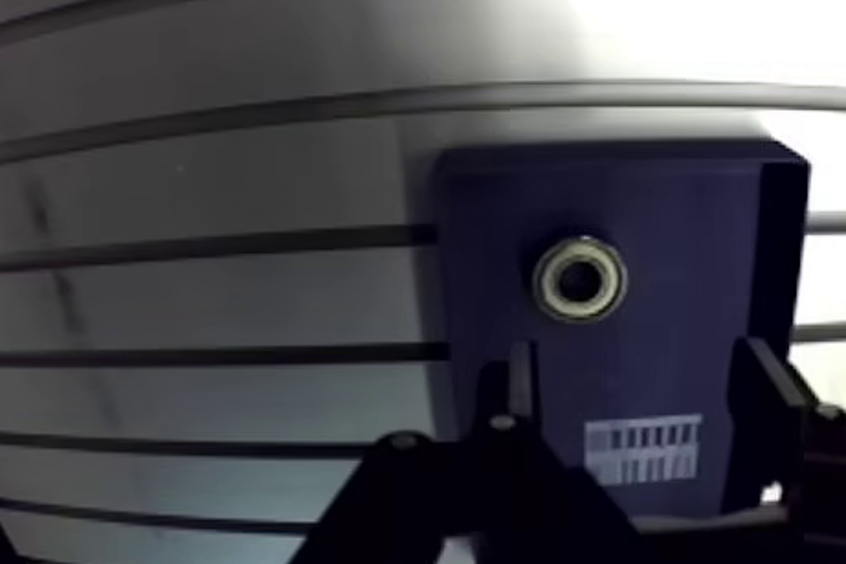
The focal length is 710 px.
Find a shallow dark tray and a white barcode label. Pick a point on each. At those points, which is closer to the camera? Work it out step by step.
Shallow dark tray: at (733, 219), depth ≈ 25.2 cm
White barcode label: at (643, 443), depth ≈ 29.5 cm
Depths: 25.2 < 29.5
Closer to the camera: shallow dark tray
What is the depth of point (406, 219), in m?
0.255
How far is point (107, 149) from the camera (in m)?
0.239
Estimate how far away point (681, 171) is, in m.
0.244
